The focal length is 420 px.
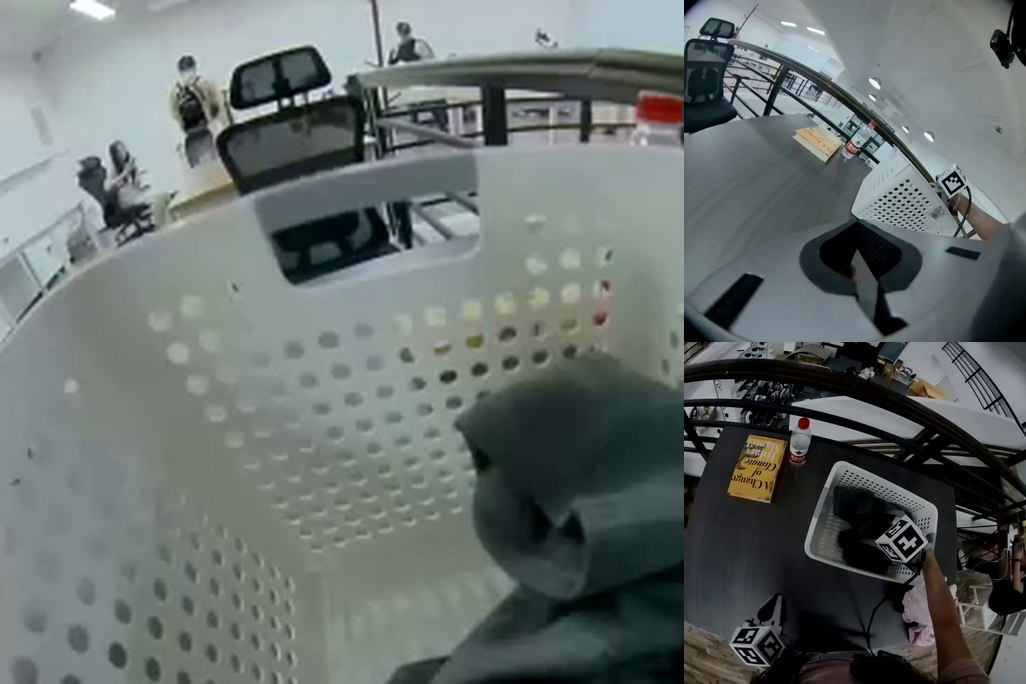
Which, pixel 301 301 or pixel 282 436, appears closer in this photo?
pixel 301 301

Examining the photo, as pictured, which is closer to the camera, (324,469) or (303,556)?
(324,469)

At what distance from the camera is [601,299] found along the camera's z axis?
0.563 feet

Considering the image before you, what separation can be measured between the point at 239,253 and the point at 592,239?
5.49 inches

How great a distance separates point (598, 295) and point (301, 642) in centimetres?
24.6

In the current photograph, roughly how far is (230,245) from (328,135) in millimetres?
1735

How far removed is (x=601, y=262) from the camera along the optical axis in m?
0.166

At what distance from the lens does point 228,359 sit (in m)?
0.200

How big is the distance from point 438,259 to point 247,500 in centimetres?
15.4

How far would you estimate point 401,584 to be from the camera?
9.32 inches

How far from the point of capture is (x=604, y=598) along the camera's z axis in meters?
0.081

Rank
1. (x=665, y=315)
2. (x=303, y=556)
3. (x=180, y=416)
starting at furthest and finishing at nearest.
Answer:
(x=303, y=556) > (x=180, y=416) > (x=665, y=315)

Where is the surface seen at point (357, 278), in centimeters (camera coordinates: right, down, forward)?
(0.6, -2.5, 18.3)

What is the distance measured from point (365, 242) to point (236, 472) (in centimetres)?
159.8

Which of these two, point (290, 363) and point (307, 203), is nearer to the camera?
point (307, 203)

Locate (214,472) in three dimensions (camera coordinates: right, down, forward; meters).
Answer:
(-0.065, 0.059, 0.219)

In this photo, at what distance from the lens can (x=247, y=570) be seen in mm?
219

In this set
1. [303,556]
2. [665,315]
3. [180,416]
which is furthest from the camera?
[303,556]

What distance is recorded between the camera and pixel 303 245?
1.771 meters

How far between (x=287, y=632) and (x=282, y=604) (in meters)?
0.016

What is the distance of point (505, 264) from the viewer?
0.568ft

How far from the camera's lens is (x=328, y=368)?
0.654ft

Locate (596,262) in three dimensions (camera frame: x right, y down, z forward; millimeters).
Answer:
(102, -41, 167)
